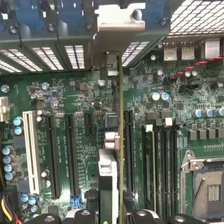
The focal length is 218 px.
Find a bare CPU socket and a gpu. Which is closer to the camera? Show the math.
Bare CPU socket: at (213, 188), depth ≈ 24.4 cm
Gpu: at (108, 171), depth ≈ 13.0 cm
Compare the depths: 13.0 < 24.4
Answer: gpu
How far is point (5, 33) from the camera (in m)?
0.115
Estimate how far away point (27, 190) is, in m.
0.231
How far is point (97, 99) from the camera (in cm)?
23.0
